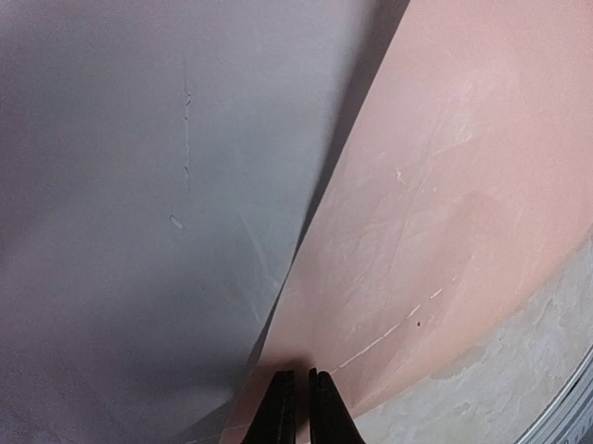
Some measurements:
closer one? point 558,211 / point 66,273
point 66,273
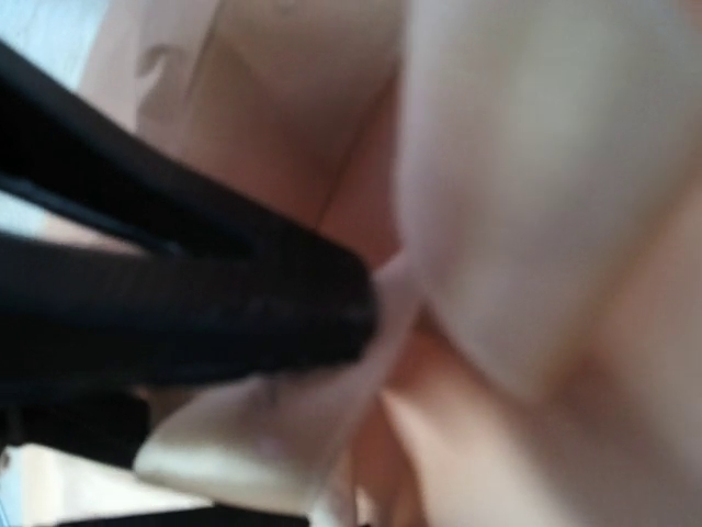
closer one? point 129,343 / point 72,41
point 129,343
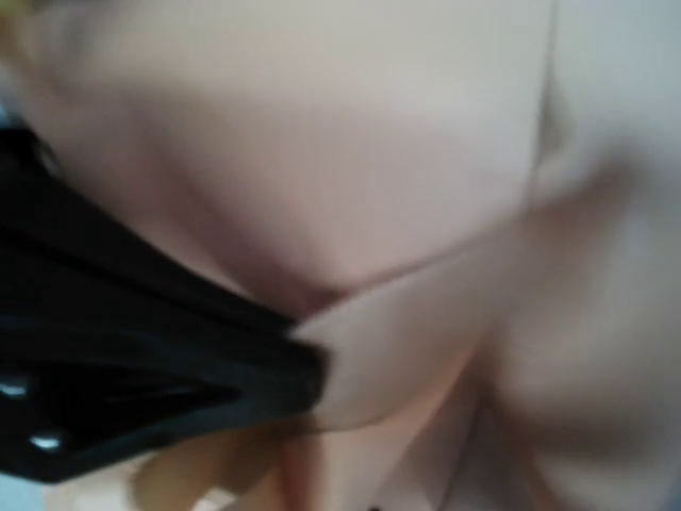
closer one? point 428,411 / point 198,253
point 428,411
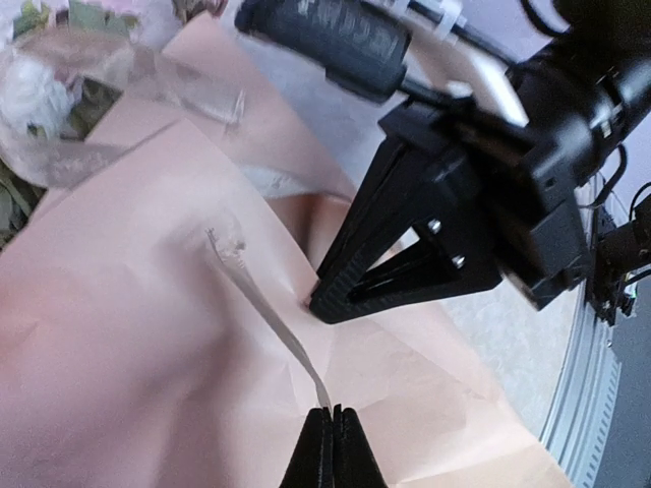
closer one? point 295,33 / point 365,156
point 295,33
